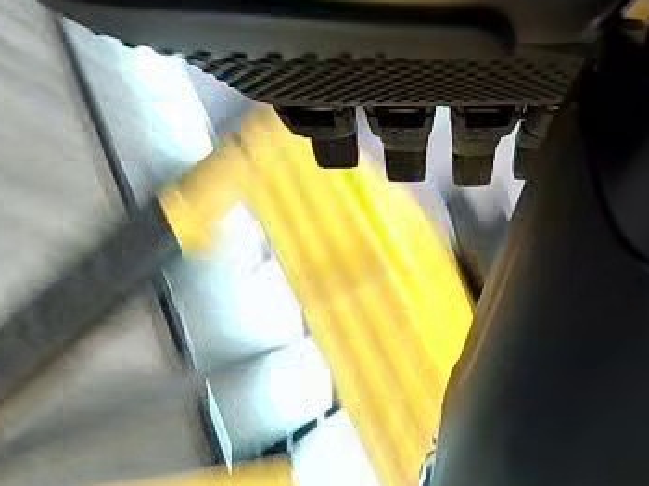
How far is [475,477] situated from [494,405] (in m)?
0.013

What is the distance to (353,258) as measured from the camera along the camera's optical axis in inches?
11.02

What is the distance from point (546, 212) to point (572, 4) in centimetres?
2.5

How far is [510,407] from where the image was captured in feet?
0.245

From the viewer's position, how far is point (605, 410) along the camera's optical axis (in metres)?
0.065

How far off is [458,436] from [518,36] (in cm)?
5.9

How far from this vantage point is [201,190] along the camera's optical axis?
1.141 ft

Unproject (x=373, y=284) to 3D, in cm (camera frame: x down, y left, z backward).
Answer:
(1.9, -2.4, -27.1)

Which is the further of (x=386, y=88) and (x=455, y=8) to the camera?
(x=386, y=88)

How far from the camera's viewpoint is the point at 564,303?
0.065 m

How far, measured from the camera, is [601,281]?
2.39 inches

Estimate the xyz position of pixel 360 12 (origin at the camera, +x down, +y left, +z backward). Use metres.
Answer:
(-0.025, -0.004, -0.061)

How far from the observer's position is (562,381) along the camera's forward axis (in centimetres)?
6.8

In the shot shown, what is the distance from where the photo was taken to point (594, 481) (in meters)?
0.069

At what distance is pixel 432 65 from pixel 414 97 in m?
0.013

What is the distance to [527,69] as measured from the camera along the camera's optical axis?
0.072 m

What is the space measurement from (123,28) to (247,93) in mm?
22

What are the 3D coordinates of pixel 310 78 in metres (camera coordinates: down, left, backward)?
(-0.024, 0.002, -0.084)

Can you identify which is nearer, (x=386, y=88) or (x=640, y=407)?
(x=640, y=407)

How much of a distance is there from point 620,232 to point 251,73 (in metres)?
0.054
